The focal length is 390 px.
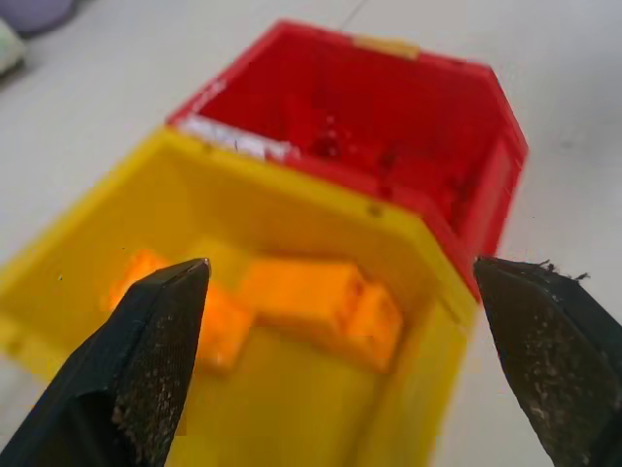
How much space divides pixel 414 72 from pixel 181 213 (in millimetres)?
155

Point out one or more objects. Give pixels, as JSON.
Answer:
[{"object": "joined yellow tray", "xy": [293, 410]}]

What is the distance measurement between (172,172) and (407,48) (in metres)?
0.15

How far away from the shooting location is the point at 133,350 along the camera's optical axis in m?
0.06

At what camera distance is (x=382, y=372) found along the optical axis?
0.18 metres

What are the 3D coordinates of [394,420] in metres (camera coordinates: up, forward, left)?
(-0.069, 0.140, -0.031)

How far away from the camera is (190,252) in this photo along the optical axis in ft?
0.72

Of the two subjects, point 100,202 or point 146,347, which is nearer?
point 146,347

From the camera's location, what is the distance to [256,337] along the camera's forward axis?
0.20 m

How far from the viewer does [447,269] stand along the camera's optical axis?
0.16m

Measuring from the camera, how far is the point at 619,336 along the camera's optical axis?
0.203ft

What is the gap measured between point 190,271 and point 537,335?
0.247ft

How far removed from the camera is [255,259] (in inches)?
8.54

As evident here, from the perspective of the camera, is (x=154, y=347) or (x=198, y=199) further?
(x=198, y=199)

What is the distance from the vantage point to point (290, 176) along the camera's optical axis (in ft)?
0.56

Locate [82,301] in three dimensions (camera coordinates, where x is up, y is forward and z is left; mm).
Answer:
(-30, 170, 102)

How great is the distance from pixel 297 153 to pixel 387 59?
0.312ft

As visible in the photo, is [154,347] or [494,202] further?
[494,202]
